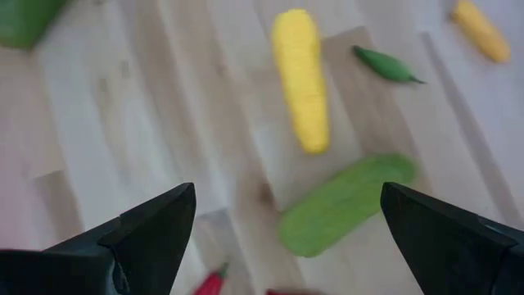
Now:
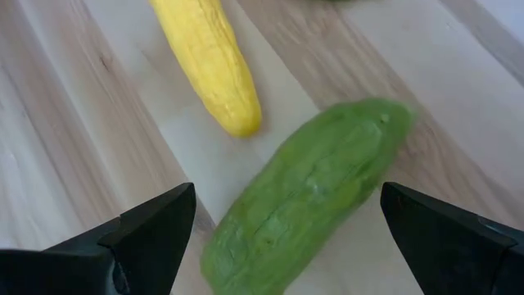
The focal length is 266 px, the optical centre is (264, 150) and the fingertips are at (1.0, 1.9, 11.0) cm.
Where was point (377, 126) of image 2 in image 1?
[400, 174]
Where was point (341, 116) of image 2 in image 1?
[381, 162]
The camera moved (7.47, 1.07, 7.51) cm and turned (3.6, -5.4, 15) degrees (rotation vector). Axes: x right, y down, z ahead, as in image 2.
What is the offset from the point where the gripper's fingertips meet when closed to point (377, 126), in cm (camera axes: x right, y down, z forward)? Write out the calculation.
Match in image 1: (400, 174)
Lens distortion: small
Without the rotation = (400, 174) rotated by (-3.6, 5.4, -15) degrees = (438, 151)
Disparity in x = 438 − 377 = 61 px
Pixels from centre = 438 − 264 = 174 px
Depth = (focal length × move right − pixels from centre × move ahead) / disparity = (266 × 7.47 − 174 × 7.51) / 61 = (1987.02 − 1306.74) / 61 = 680.28 / 61 = 11.2 cm
Right of the camera = (x − centre x) × depth / focal length = (377 − 264) × 11.2 / 266 = 4.8 cm
Down from the camera = (y − centre y) × depth / focal length = (126 − 150) × 11.2 / 266 = -1.0 cm
From the fingertips = (right, down, depth) − fingertips = (4.8, -1.0, 11.2) − (1.0, 1.9, 11.0) = (3.8, -2.9, 0.2) cm
If I closed now, would that point be between the fingertips? no
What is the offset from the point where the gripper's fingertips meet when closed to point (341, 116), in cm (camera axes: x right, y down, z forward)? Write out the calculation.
Match in image 1: (381, 162)
Lens distortion: small
Without the rotation = (381, 162) rotated by (-3.6, 5.4, -15) degrees = (413, 144)
Disparity in x = 413 − 341 = 72 px
Pixels from centre = 413 − 264 = 149 px
Depth = (focal length × move right − pixels from centre × move ahead) / disparity = (266 × 7.47 − 149 × 7.51) / 72 = (1987.02 − 1118.99) / 72 = 868.03 / 72 = 12.1 cm
Right of the camera = (x − centre x) × depth / focal length = (341 − 264) × 12.1 / 266 = 3.5 cm
Down from the camera = (y − centre y) × depth / focal length = (116 − 150) × 12.1 / 266 = -1.5 cm
From the fingertips = (right, down, depth) − fingertips = (3.5, -1.5, 12.1) − (1.0, 1.9, 11.0) = (2.5, -3.4, 1.1) cm
If I closed now, would that point be between the fingertips? no
